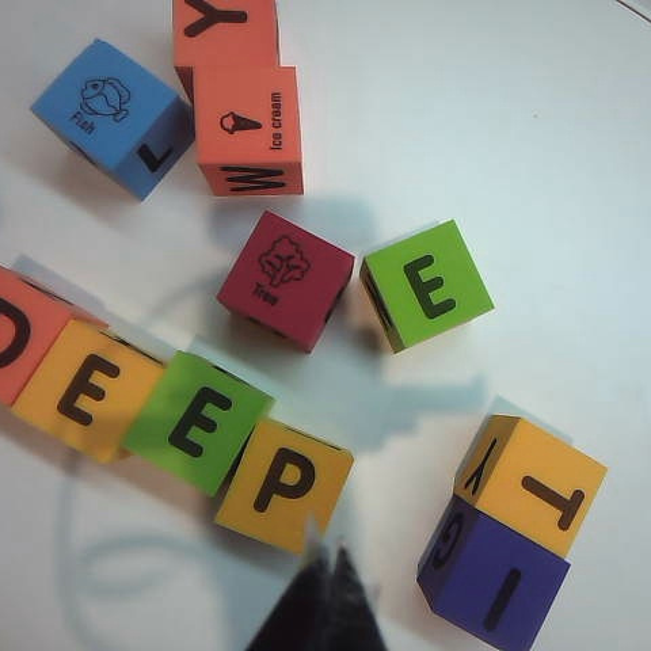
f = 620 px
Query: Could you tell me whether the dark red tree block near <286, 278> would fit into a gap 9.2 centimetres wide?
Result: Yep
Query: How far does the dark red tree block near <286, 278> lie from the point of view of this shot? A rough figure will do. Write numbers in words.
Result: Thirty centimetres
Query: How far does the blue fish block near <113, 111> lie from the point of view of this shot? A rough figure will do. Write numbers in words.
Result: Thirty centimetres
